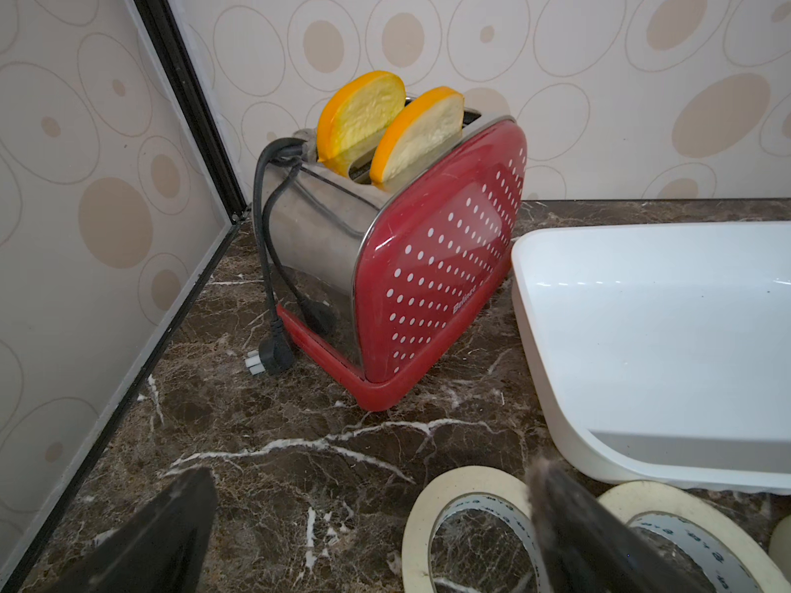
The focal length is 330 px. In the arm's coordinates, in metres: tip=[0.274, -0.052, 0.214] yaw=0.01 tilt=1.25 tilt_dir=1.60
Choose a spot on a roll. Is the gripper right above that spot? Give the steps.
Roll: pixel (650, 505)
Spot straight below the gripper: (393, 582)
Offset right in the image ≈ 0.183 m
Offset up in the image ≈ 0.033 m
Image right, in the arm's axes = (cos(yaw), sin(yaw)) = (cos(0.01), sin(0.01)) = (1.000, 0.010)
Image up, in the arm's axes = (-sin(yaw), cos(yaw)) = (-0.010, 1.000)
Move = offset right × image right + offset up × image up = 0.183 × (1.000, 0.010) + 0.033 × (-0.010, 1.000) = (0.183, 0.035) m
Goal = tip + move = (0.274, -0.052) + (0.183, 0.035) = (0.457, -0.017) m
Length of the move = √(0.183² + 0.035²) = 0.186 m
Lined up (within 0.02 m)? 0.186 ≥ 0.02, so no
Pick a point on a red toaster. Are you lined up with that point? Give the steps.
Red toaster: pixel (390, 256)
Spot straight below the gripper: (393, 582)
Offset right in the image ≈ 0.010 m
Offset up in the image ≈ 0.145 m
Image right, in the arm's axes = (cos(yaw), sin(yaw)) = (cos(0.01), sin(0.01)) = (1.000, 0.010)
Image up, in the arm's axes = (-sin(yaw), cos(yaw)) = (-0.010, 1.000)
Move = offset right × image right + offset up × image up = 0.010 × (1.000, 0.010) + 0.145 × (-0.010, 1.000) = (0.009, 0.145) m
Goal = tip + move = (0.274, -0.052) + (0.009, 0.145) = (0.283, 0.093) m
Length of the move = √(0.009² + 0.145²) = 0.145 m
Lined up (within 0.02 m)? 0.145 ≥ 0.02, so no
